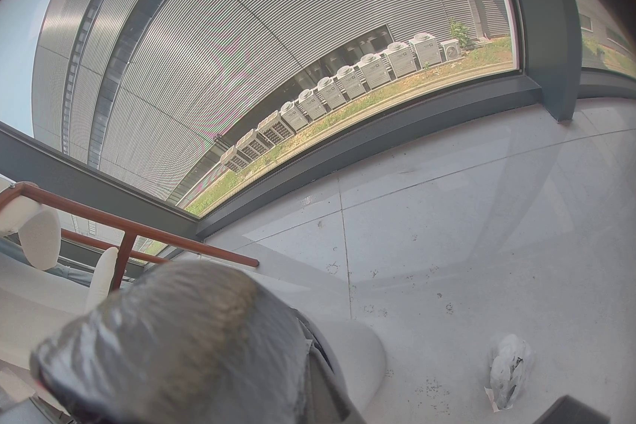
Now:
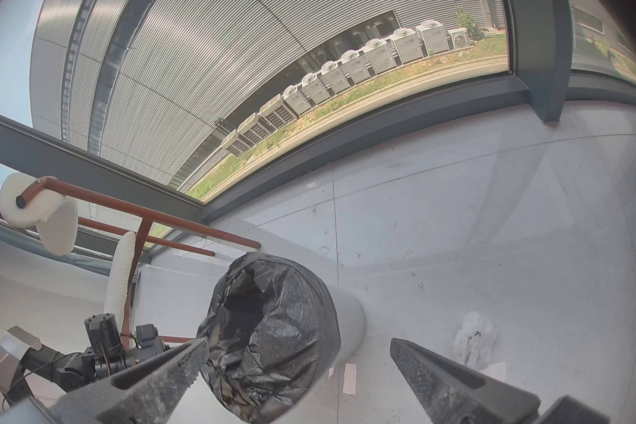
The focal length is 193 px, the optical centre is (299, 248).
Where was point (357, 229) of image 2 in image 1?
[371, 243]
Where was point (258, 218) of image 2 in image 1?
[257, 233]
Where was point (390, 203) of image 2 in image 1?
[407, 213]
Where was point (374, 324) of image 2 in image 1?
[395, 354]
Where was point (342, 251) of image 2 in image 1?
[354, 269]
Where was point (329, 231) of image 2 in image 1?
[338, 247]
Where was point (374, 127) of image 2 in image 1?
[384, 130]
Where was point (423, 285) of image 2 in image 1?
[451, 306]
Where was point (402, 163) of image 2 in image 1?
[417, 168]
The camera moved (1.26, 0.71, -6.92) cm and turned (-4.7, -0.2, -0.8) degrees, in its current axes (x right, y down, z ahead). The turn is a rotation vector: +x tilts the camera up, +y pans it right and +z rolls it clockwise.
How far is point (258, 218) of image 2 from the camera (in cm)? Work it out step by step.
Same point in image 1: (257, 233)
Lens distortion: small
With the camera's turn undone = (257, 233) rotated by (4.7, 0.2, 0.8) degrees = (258, 216)
Parallax in y = 216 − 218 = -2 px, too small to triangulate
Estimated depth ≈ 75.7 cm
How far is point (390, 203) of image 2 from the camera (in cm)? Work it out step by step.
Same point in image 1: (407, 213)
Lens distortion: too large to triangulate
Estimated depth ≈ 44.7 cm
